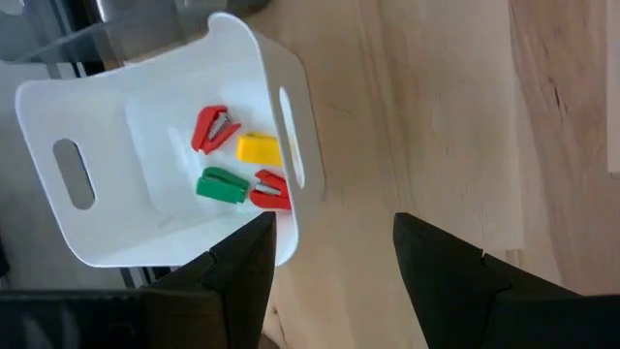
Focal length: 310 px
The horizontal and vertical correction to target the white bin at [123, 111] is 0.18 meters to the left and 0.02 meters up.
The gripper's remaining advance to be level with the small yellow stapler is 0.12 meters.
The lateral shift required before the jaws line up with the small yellow stapler is 0.05 meters to the left.
The approach-axis offset between the TCP and the white bin is 0.18 meters.
